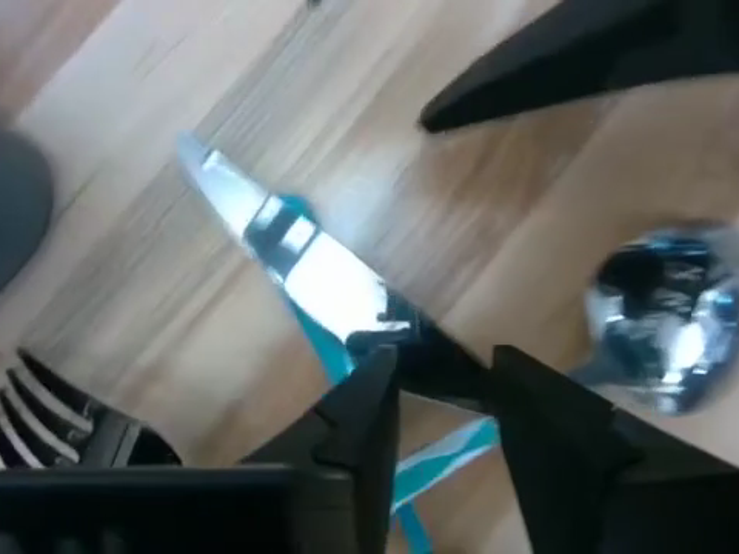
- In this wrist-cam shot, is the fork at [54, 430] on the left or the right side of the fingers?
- Compared with the jaws, the fork at [54, 430] is off to the left.
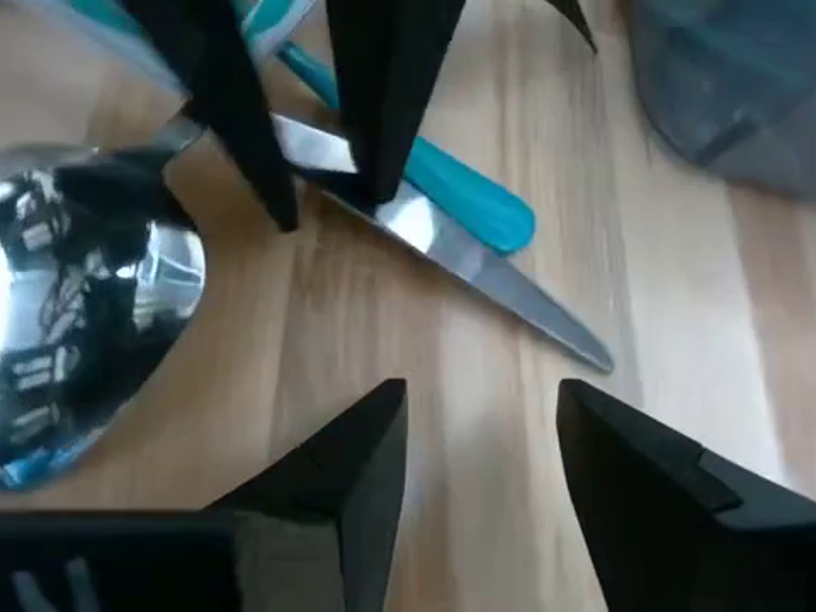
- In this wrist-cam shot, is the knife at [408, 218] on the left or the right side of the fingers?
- Compared with the jaws, the knife at [408, 218] is off to the left.
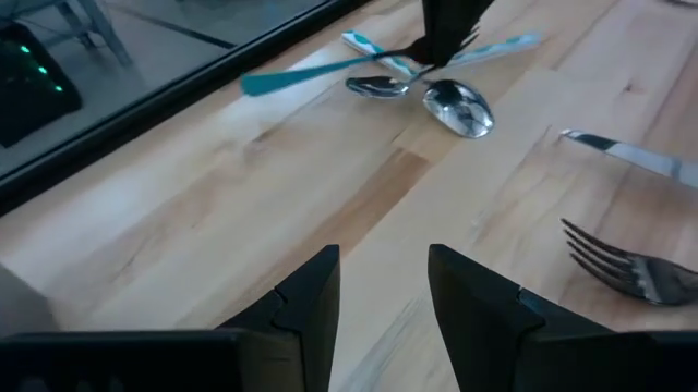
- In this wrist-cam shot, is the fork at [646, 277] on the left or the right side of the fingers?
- Compared with the jaws, the fork at [646, 277] is off to the right.
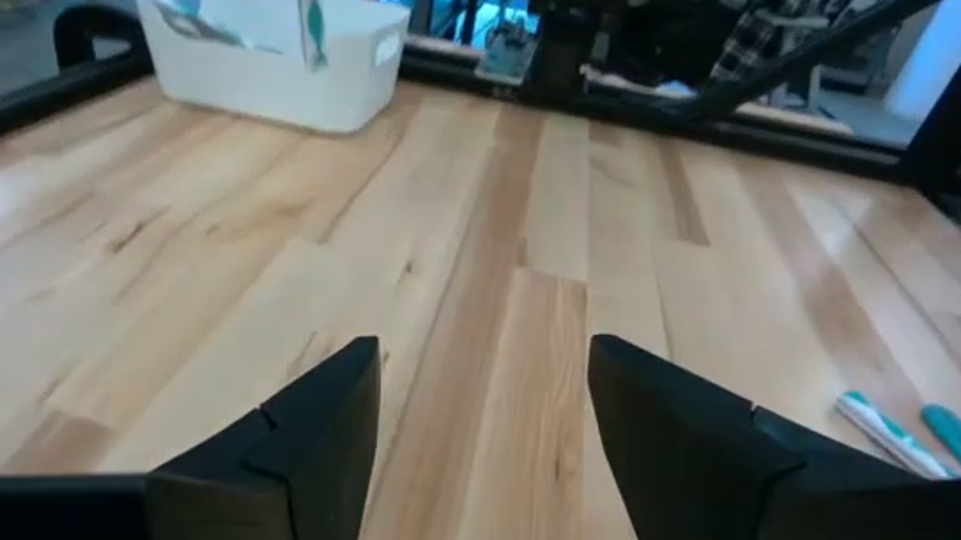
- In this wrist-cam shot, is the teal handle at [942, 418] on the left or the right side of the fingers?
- Compared with the jaws, the teal handle at [942, 418] is off to the right.
